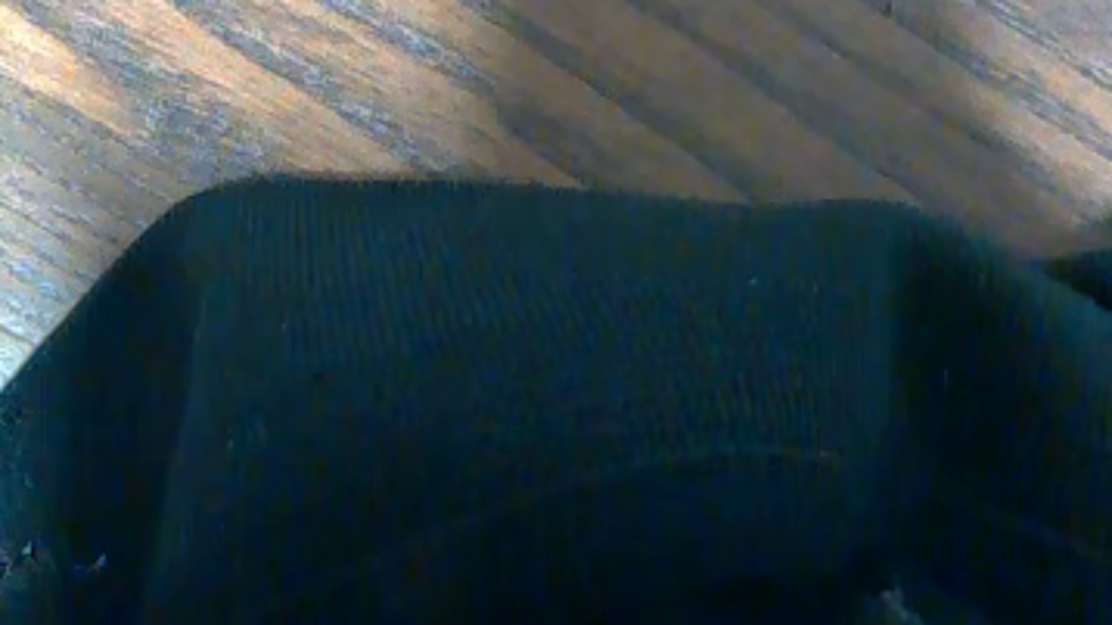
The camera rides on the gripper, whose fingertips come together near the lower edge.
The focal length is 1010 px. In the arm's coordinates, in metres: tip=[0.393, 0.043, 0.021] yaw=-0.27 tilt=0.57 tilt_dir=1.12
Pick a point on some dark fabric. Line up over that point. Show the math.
Dark fabric: pixel (467, 458)
Where the gripper would land: (409, 570)
Error right in the image ≈ 0.006 m
Error up in the image ≈ 0.011 m
Image right, in the arm's axes = (cos(yaw), sin(yaw)) = (cos(-0.27), sin(-0.27)) = (0.964, -0.267)
Image up, in the arm's axes = (-sin(yaw), cos(yaw)) = (0.267, 0.964)
Move = error right · image right + error up · image up = 0.006 · (0.964, -0.267) + 0.011 · (0.267, 0.964) = (0.009, 0.009) m
New position = tip + move = (0.393, 0.043) + (0.009, 0.009) = (0.402, 0.052) m
Length of the move = √(0.009² + 0.009²) = 0.013 m
Lined up before moving (within 0.02 m)? 0.013 < 0.02, so yes
